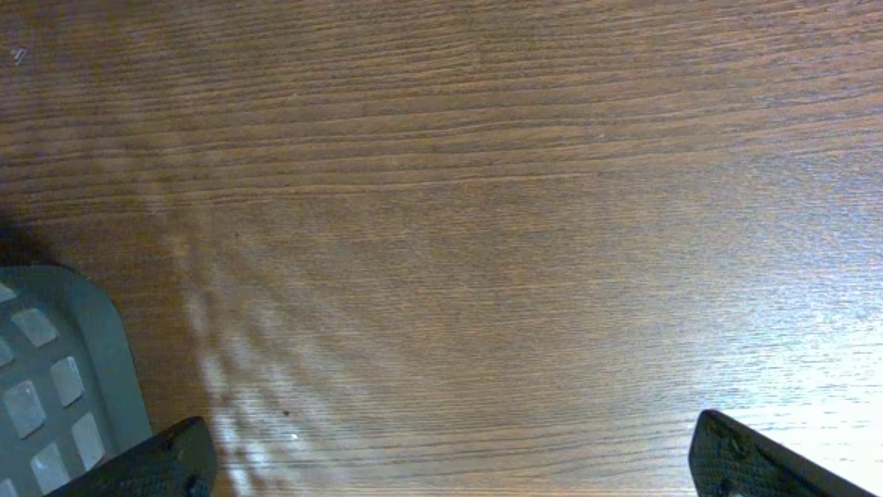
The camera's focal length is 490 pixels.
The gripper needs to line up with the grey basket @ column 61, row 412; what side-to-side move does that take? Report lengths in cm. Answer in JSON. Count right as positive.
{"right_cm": -18.2}

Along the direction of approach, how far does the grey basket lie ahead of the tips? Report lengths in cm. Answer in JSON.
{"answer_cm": 9.8}

